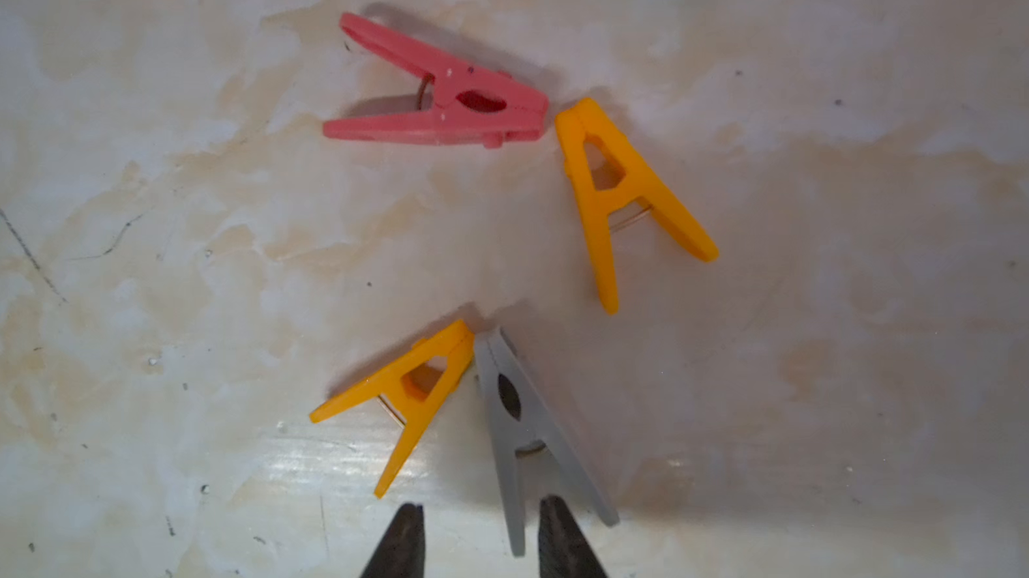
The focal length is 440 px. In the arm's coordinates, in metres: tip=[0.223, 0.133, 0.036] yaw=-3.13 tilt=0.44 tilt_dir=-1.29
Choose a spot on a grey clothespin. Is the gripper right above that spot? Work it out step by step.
Grey clothespin: at (525, 429)
Going straight down, the gripper lands at: (501, 469)
Offset right in the picture ~ 0.007 m
Offset up in the picture ~ 0.012 m
Picture right, in the arm's axes = (cos(yaw), sin(yaw)) = (cos(-3.13), sin(-3.13)) = (-1.000, -0.012)
Picture up, in the arm's axes = (-sin(yaw), cos(yaw)) = (0.012, -1.000)
Move = offset right * picture right + offset up * picture up = 0.007 * (-1.000, -0.012) + 0.012 * (0.012, -1.000) = (-0.007, -0.012) m
Goal = tip + move = (0.223, 0.133) + (-0.007, -0.012) = (0.216, 0.121) m
Length of the move = sqrt((-0.007)**2 + (-0.012)**2) = 0.014 m
Lined up (within 0.02 m)? 0.014 < 0.02, so yes
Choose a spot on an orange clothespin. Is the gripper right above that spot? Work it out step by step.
Orange clothespin: at (581, 124)
Going straight down, the gripper lands at: (501, 469)
Offset right in the picture ~ 0.021 m
Offset up in the picture ~ 0.088 m
Picture right, in the arm's axes = (cos(yaw), sin(yaw)) = (cos(-3.13), sin(-3.13)) = (-1.000, -0.012)
Picture up, in the arm's axes = (-sin(yaw), cos(yaw)) = (0.012, -1.000)
Move = offset right * picture right + offset up * picture up = 0.021 * (-1.000, -0.012) + 0.088 * (0.012, -1.000) = (-0.020, -0.088) m
Goal = tip + move = (0.223, 0.133) + (-0.020, -0.088) = (0.203, 0.045) m
Length of the move = sqrt((-0.020)**2 + (-0.088)**2) = 0.090 m
Lined up (within 0.02 m)? 0.090 >= 0.02, so no
